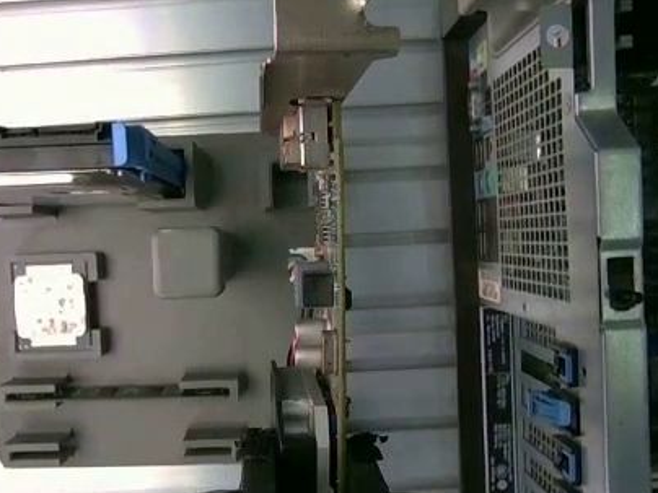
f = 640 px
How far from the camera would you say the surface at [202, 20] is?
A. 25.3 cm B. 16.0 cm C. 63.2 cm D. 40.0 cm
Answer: D.
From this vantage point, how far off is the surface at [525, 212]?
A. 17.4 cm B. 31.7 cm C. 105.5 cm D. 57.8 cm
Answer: B.
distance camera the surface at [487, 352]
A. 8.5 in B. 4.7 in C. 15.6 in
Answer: C.
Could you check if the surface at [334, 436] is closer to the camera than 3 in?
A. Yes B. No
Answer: B.
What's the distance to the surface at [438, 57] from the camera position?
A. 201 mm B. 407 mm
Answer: B.
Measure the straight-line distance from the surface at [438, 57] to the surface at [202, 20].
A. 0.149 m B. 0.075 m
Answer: A.
